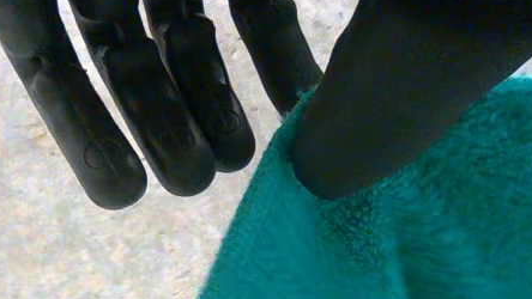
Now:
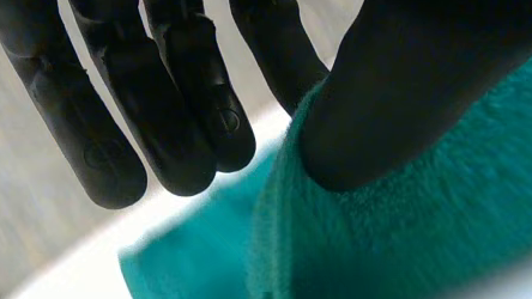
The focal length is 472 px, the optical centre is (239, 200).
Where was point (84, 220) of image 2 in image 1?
out of view
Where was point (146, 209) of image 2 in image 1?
out of view
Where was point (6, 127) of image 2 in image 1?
out of view
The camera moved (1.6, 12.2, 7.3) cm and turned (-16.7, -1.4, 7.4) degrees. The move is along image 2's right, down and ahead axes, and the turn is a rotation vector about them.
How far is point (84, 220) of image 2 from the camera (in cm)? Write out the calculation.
Match in image 1: out of view, so can't triangulate
Estimated depth ~ 63.5 cm
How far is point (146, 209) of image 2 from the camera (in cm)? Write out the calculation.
Match in image 1: out of view, so can't triangulate
Estimated depth ~ 59.6 cm
